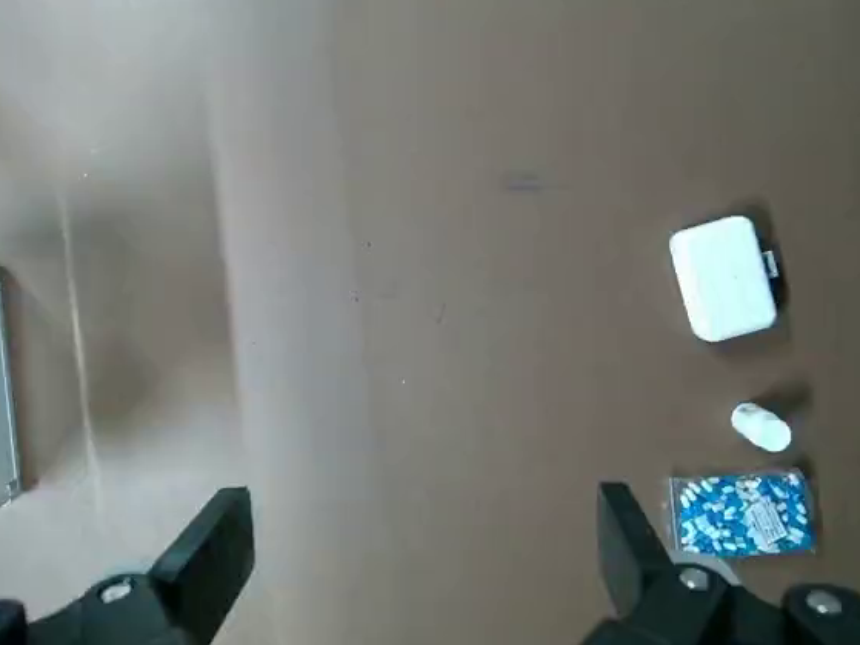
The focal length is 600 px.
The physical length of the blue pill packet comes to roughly 0.14 m.
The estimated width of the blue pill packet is 0.08 m.
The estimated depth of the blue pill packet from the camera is 0.58 m.
